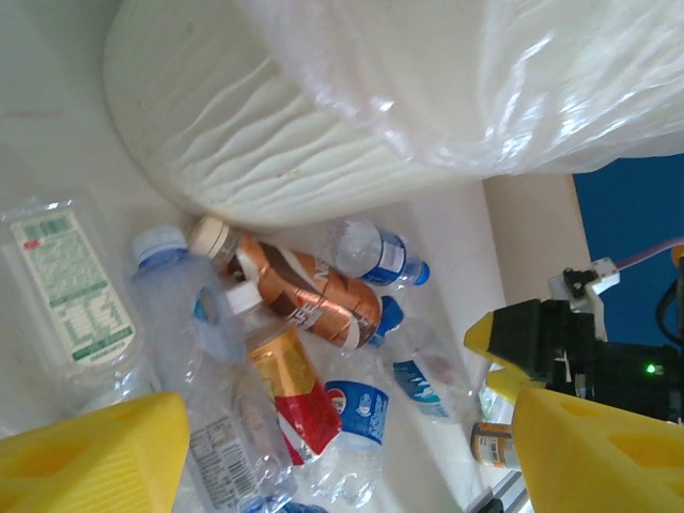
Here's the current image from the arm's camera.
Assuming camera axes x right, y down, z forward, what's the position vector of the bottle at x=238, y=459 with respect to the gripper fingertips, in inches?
(-2.2, 2.8, 5.0)
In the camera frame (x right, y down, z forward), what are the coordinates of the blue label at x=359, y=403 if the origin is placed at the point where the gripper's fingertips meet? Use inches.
(0.5, 3.4, 9.8)
